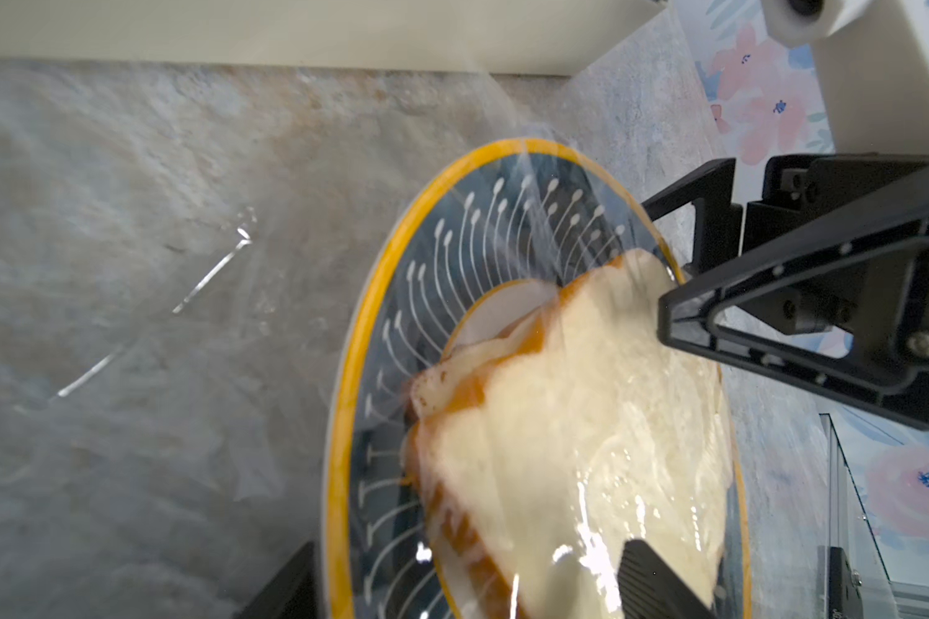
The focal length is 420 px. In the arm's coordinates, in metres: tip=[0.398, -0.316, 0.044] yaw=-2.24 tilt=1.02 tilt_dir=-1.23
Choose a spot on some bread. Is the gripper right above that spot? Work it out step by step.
Bread: at (571, 454)
Going straight down, the gripper lands at: (478, 555)
Offset right in the picture ≈ 0.021 m
Offset up in the picture ≈ 0.020 m
Picture right, in the arm's axes = (cos(yaw), sin(yaw)) = (cos(-2.24), sin(-2.24)) = (-0.620, -0.784)
Picture up, in the arm's axes = (-sin(yaw), cos(yaw)) = (0.784, -0.620)
Move = offset right * picture right + offset up * picture up = 0.021 * (-0.620, -0.784) + 0.020 * (0.784, -0.620) = (0.003, -0.029) m
Goal = tip + move = (0.398, -0.316) + (0.003, -0.029) = (0.401, -0.345) m
Distance to move = sqrt(0.003^2 + (-0.029)^2) = 0.029 m
Lined up (within 0.02 m)? 0.029 >= 0.02, so no
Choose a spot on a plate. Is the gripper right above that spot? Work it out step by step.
Plate: at (521, 216)
Going straight down, the gripper lands at: (478, 555)
Offset right in the picture ≈ 0.019 m
Offset up in the picture ≈ 0.092 m
Picture right, in the arm's axes = (cos(yaw), sin(yaw)) = (cos(-2.24), sin(-2.24)) = (-0.620, -0.784)
Picture up, in the arm's axes = (-sin(yaw), cos(yaw)) = (0.784, -0.620)
Move = offset right * picture right + offset up * picture up = 0.019 * (-0.620, -0.784) + 0.092 * (0.784, -0.620) = (0.060, -0.072) m
Goal = tip + move = (0.398, -0.316) + (0.060, -0.072) = (0.458, -0.388) m
Distance to move = sqrt(0.060^2 + (-0.072)^2) = 0.094 m
Lined up (within 0.02 m)? 0.094 >= 0.02, so no
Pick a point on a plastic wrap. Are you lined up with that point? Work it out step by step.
Plastic wrap: at (530, 438)
Going straight down, the gripper lands at: (478, 555)
Offset right in the picture ≈ 0.008 m
Offset up in the picture ≈ 0.023 m
Picture right, in the arm's axes = (cos(yaw), sin(yaw)) = (cos(-2.24), sin(-2.24)) = (-0.620, -0.784)
Picture up, in the arm's axes = (-sin(yaw), cos(yaw)) = (0.784, -0.620)
Move = offset right * picture right + offset up * picture up = 0.008 * (-0.620, -0.784) + 0.023 * (0.784, -0.620) = (0.013, -0.021) m
Goal = tip + move = (0.398, -0.316) + (0.013, -0.021) = (0.411, -0.337) m
Distance to move = sqrt(0.013^2 + (-0.021)^2) = 0.025 m
Lined up (within 0.02 m)? 0.025 >= 0.02, so no
